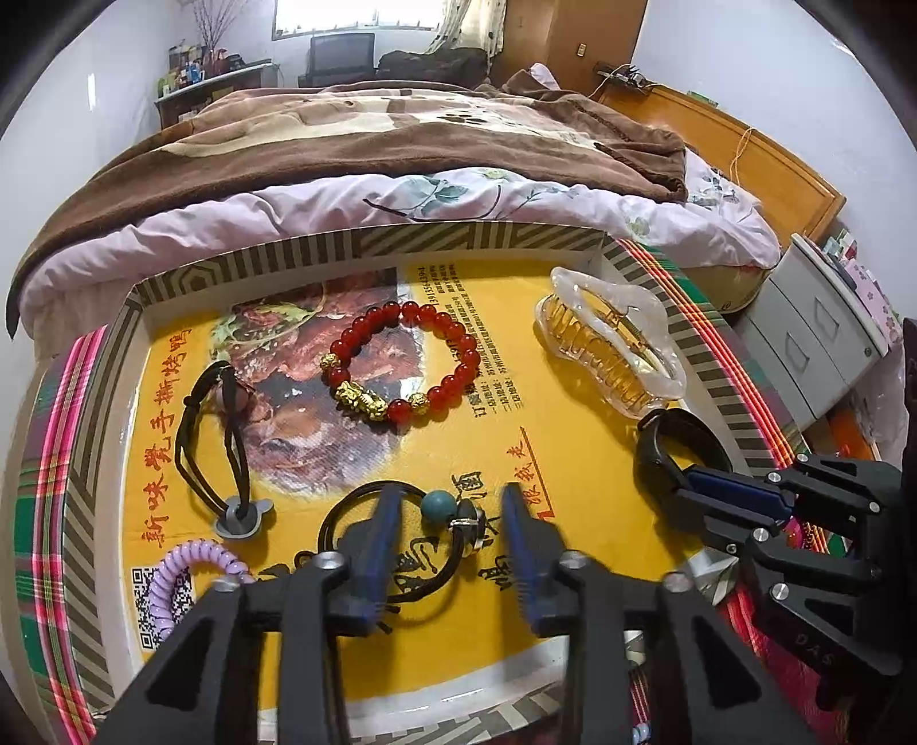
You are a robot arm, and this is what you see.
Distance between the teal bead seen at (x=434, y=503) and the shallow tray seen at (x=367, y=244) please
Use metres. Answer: ~0.153 metres
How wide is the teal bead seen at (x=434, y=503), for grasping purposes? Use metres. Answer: ~0.013 metres
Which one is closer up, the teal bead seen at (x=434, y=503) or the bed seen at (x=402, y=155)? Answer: the teal bead
